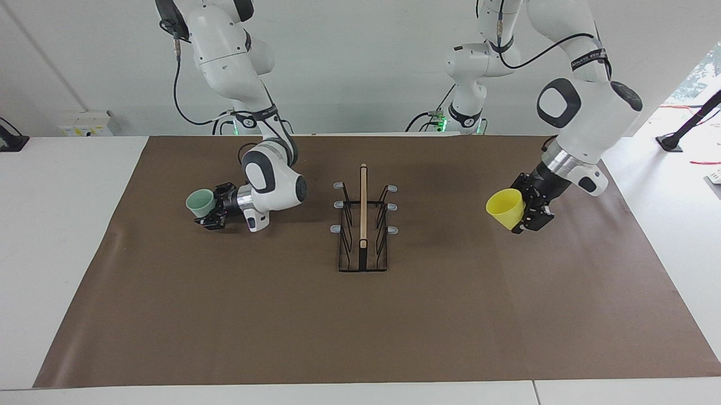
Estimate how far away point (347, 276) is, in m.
0.933
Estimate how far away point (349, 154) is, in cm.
119.4
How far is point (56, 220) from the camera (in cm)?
101.4
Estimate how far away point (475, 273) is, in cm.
94.4
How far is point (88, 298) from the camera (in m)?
0.882
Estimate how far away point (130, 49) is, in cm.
158.8
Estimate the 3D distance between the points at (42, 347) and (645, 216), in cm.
167.9
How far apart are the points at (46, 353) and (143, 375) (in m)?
0.244
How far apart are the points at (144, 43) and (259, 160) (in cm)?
120.8
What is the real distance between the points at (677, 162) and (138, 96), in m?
2.367
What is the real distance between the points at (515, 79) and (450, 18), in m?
0.529
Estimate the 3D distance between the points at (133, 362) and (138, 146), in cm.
73.0
